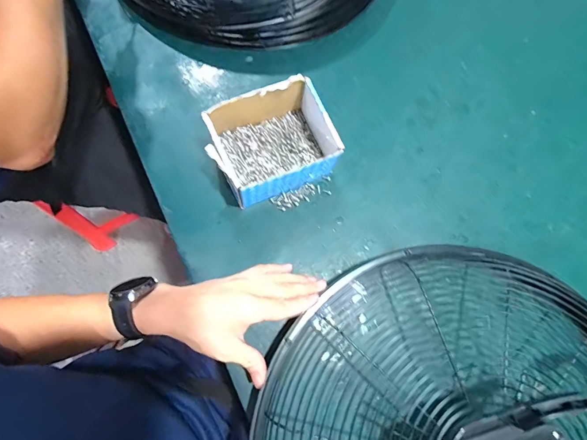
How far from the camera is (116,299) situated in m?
0.34

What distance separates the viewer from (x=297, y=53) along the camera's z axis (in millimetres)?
494

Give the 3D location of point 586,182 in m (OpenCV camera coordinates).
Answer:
(0.395, -0.051, 0.481)

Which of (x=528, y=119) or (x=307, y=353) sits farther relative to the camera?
(x=528, y=119)

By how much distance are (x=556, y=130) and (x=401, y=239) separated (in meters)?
0.28

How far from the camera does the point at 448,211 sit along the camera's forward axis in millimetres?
456

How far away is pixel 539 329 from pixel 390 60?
39.4 centimetres

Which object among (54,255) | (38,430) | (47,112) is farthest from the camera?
(54,255)

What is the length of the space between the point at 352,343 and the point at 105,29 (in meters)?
0.53

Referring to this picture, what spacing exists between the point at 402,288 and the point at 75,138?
60.8 cm

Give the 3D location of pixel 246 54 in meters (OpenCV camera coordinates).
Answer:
(-0.067, -0.237, 0.491)

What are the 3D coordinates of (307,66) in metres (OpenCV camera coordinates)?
(0.019, -0.218, 0.489)

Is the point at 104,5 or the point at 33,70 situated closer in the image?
the point at 33,70

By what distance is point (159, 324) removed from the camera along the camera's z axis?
0.34m

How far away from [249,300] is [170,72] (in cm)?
33.6

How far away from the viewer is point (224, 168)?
15.35 inches

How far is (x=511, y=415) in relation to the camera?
1.058 feet

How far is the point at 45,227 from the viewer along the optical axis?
1.11 meters

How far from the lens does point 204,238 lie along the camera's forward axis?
41.6cm

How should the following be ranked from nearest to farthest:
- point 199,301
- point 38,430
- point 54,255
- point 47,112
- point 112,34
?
1. point 38,430
2. point 199,301
3. point 47,112
4. point 112,34
5. point 54,255

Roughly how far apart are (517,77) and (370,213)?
0.30m

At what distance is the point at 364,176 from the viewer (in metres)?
0.46

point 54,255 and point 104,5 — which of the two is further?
point 54,255
